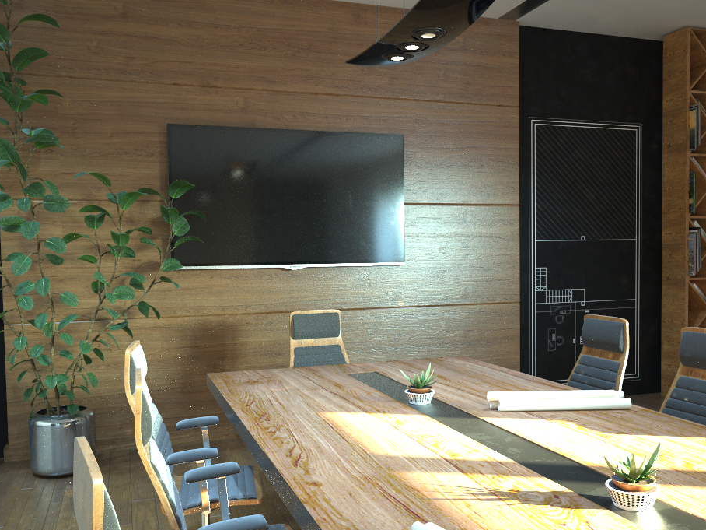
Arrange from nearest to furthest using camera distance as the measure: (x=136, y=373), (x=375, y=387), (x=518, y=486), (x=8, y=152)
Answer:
(x=518, y=486)
(x=136, y=373)
(x=375, y=387)
(x=8, y=152)

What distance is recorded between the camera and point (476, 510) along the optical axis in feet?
6.30

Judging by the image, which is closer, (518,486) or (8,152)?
(518,486)

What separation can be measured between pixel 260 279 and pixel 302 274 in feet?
1.18

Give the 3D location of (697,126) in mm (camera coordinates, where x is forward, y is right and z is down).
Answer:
(6707, 3359, -1347)

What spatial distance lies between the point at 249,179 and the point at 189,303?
3.73 ft

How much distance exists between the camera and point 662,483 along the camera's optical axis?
2.11 m

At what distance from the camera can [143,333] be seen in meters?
5.54

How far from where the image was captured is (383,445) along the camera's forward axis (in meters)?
2.60

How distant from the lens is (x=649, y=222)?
7.24 m

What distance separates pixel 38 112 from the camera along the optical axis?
17.4ft

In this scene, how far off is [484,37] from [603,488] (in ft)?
17.2

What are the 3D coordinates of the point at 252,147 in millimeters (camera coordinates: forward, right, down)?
(5731, -830, -967)

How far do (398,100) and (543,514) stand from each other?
4.84 meters

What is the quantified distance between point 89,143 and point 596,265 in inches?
193

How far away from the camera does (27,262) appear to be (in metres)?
4.39

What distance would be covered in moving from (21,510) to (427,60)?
4.79m

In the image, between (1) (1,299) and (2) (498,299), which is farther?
(2) (498,299)

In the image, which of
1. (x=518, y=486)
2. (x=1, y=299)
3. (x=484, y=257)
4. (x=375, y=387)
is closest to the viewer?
(x=518, y=486)

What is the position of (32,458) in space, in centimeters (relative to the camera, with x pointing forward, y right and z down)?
(480, -224, 135)

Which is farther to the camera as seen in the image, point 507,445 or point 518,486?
point 507,445

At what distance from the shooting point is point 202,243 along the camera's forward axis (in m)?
5.61

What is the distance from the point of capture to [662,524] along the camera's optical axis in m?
1.80
